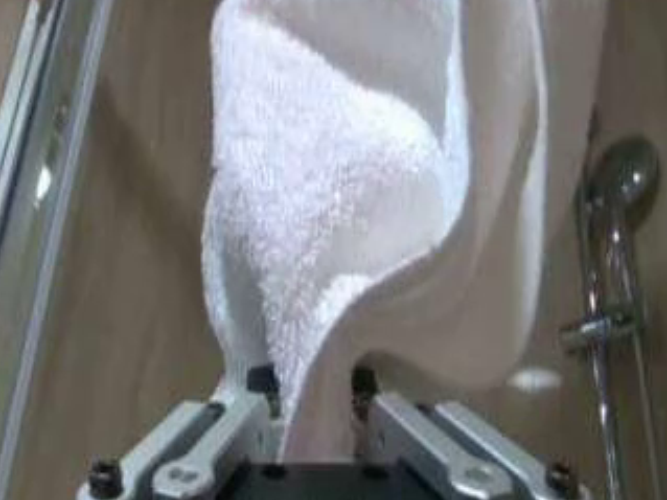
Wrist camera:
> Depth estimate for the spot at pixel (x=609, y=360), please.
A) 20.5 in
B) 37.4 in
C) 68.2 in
B
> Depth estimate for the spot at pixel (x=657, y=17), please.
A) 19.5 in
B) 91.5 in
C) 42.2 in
C
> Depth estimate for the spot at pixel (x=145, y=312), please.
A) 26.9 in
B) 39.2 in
B
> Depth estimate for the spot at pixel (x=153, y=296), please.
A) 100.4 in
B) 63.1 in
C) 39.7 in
C
